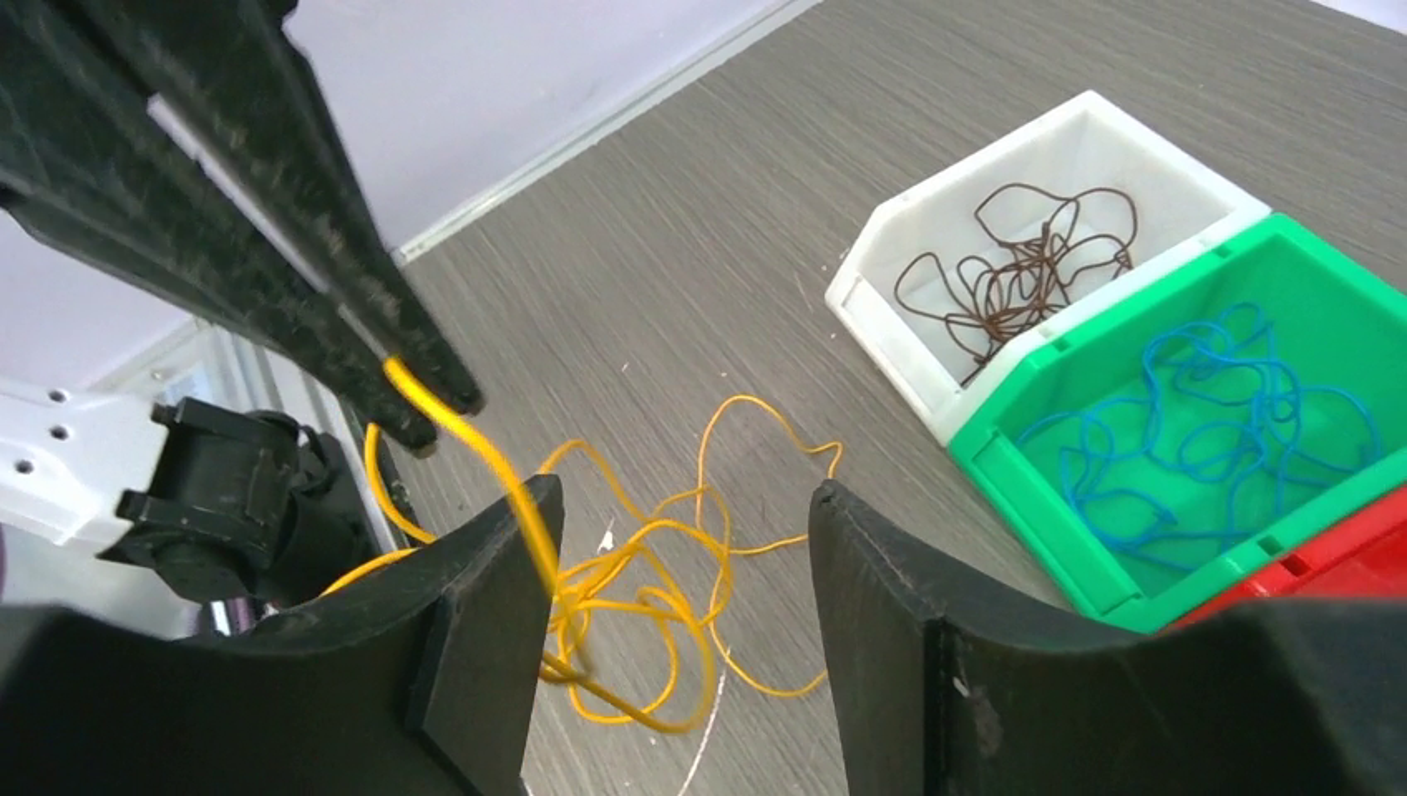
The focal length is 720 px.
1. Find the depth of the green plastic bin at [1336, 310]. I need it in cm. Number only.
32
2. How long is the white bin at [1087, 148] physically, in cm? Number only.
19
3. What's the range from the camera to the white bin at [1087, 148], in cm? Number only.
40
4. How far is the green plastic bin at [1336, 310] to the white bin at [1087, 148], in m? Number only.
0.15
